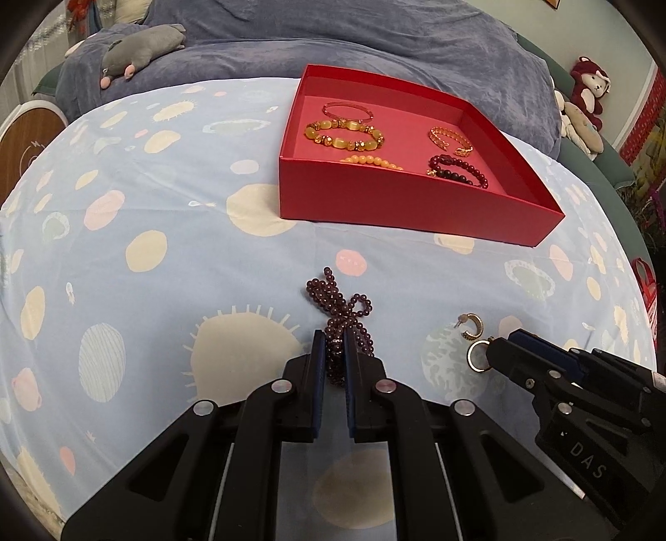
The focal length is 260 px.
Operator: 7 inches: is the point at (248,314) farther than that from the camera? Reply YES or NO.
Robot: NO
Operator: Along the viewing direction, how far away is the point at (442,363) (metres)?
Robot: 0.131 metres from the camera.
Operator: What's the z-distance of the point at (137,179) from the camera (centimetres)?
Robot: The camera is 17.0 centimetres from the point at (137,179).
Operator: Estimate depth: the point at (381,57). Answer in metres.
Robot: Its depth is about 0.667 metres.
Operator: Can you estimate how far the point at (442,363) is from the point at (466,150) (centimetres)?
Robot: Around 25.5 centimetres, point to point.
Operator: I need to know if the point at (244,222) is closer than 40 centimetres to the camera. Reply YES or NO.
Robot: YES
